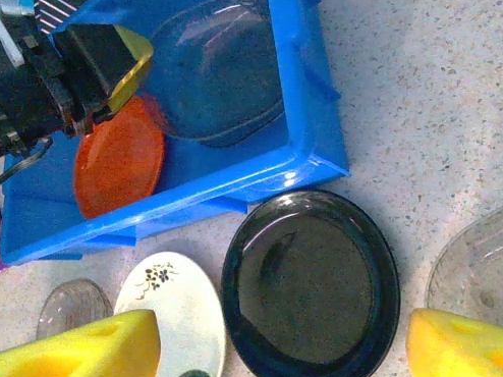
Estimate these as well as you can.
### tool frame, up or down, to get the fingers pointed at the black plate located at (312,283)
down

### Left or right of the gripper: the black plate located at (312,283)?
right

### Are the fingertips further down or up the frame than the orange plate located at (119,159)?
down

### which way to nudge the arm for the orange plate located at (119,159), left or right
left

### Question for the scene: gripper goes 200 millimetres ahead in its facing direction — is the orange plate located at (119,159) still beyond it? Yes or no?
yes

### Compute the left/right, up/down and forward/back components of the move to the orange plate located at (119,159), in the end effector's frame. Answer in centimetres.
left: 18.3 centimetres, down: 10.7 centimetres, forward: 35.1 centimetres

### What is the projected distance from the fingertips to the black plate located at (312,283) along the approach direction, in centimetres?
17.0 centimetres

